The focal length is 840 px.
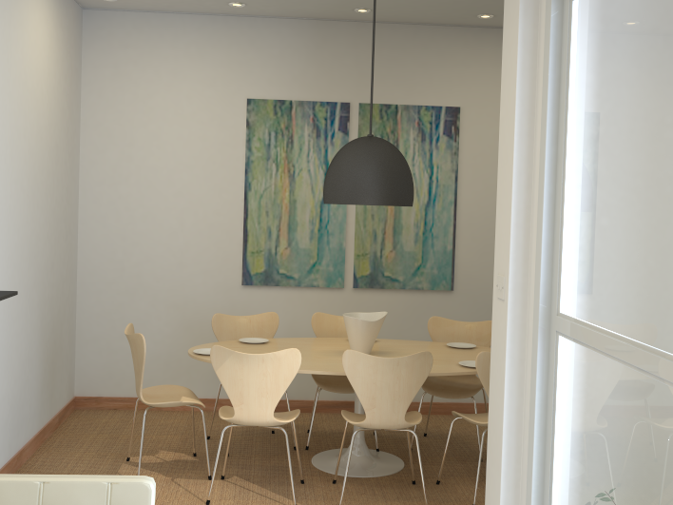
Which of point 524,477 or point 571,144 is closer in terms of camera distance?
point 571,144

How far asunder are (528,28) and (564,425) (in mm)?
1726

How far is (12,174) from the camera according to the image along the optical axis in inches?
195

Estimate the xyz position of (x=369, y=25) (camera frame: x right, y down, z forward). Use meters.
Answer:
(0.27, -1.84, 6.77)

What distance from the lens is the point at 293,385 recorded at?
6898 mm

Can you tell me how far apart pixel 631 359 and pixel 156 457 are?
364 cm

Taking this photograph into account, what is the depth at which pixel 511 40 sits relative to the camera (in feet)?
12.5

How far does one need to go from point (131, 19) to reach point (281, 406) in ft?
10.9

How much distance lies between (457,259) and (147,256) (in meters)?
2.52

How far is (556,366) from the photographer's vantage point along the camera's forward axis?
11.8 feet

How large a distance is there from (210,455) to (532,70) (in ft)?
11.1

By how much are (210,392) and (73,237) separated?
1650mm

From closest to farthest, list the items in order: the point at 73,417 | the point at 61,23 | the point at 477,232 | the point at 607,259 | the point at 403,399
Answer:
the point at 607,259 → the point at 403,399 → the point at 61,23 → the point at 73,417 → the point at 477,232

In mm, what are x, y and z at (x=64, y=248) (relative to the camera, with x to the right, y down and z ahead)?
(-2033, -29, 6260)

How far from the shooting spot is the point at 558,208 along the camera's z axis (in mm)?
3582

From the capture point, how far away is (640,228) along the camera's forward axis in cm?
282

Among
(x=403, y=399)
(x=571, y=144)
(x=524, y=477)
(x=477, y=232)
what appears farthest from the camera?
(x=477, y=232)

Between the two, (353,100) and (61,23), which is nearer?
(61,23)

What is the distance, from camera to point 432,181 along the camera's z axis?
6.87 m

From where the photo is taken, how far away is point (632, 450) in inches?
112

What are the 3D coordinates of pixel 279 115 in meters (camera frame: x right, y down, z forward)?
(-0.45, -1.10, 6.74)

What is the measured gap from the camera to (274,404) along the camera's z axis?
4.72 meters

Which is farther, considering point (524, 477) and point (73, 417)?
point (73, 417)
